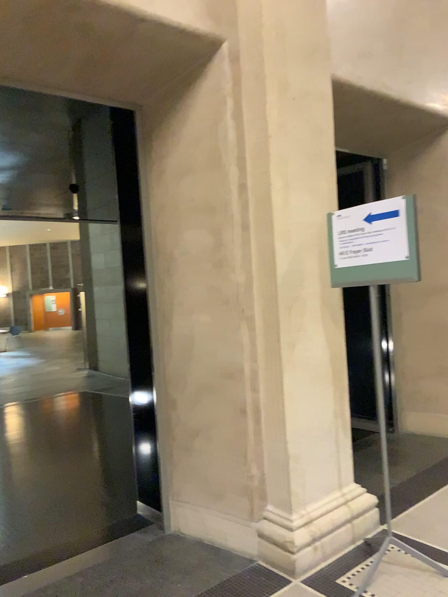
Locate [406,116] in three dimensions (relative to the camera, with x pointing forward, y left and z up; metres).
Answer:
(3.82, -1.39, 1.38)

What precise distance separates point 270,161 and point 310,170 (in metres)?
0.30

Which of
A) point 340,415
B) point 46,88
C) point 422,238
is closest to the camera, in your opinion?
point 46,88

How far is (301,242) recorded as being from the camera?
2658 millimetres

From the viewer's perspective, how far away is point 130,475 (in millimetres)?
3582

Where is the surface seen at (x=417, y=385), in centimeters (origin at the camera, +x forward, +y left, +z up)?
(450, -174, -80)

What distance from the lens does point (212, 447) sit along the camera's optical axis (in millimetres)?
2783

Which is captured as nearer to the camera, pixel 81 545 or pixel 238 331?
pixel 238 331

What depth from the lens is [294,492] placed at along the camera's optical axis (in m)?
2.60

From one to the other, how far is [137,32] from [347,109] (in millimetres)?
1735

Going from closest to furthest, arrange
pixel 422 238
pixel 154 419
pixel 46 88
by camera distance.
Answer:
pixel 46 88 → pixel 154 419 → pixel 422 238

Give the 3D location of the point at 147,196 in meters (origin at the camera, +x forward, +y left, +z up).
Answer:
(2.97, 0.46, 0.60)

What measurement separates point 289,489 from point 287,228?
1364 mm

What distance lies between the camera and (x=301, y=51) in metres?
2.70

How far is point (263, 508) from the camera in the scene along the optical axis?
8.71ft

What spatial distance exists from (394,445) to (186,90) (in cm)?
330

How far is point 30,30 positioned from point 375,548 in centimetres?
305

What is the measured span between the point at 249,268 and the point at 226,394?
2.28ft

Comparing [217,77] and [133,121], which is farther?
[133,121]

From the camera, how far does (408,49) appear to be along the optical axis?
377 cm

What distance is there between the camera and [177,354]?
2.90m

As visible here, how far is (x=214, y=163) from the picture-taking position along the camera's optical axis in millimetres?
2676

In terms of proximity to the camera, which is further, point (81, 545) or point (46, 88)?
point (81, 545)
